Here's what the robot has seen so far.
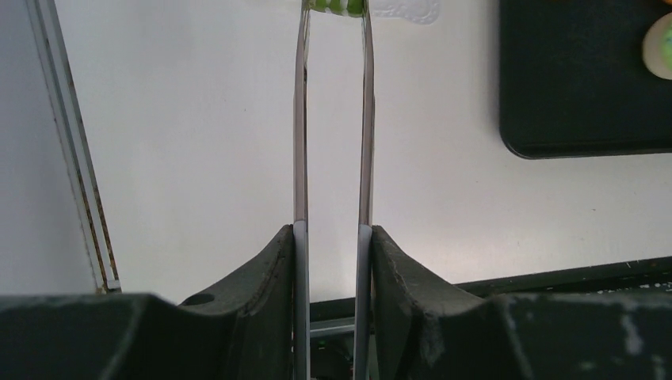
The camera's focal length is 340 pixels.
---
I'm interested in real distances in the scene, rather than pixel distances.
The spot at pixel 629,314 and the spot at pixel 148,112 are 0.457 m apart.
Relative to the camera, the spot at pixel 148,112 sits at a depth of 0.399 m.
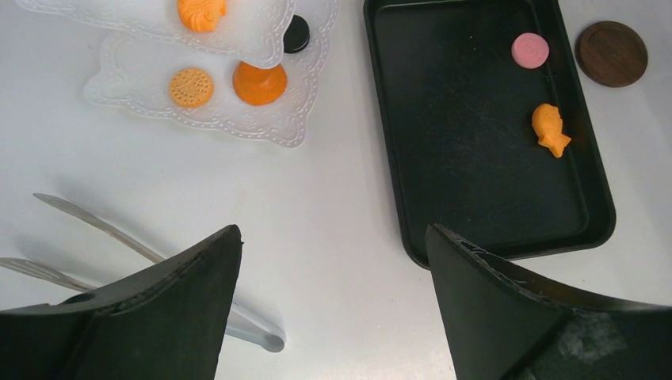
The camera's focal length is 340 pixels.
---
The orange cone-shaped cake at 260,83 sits 0.377 m from the camera.
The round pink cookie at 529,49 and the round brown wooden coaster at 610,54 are 0.108 m apart.
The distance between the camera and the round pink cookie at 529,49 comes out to 0.419 m.
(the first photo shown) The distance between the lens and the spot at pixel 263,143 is 0.401 m.
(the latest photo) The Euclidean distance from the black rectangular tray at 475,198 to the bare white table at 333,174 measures 0.166 m.
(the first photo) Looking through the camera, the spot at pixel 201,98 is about 0.396 m away.
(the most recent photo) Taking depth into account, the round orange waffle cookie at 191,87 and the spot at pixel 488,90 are 0.351 m apart.
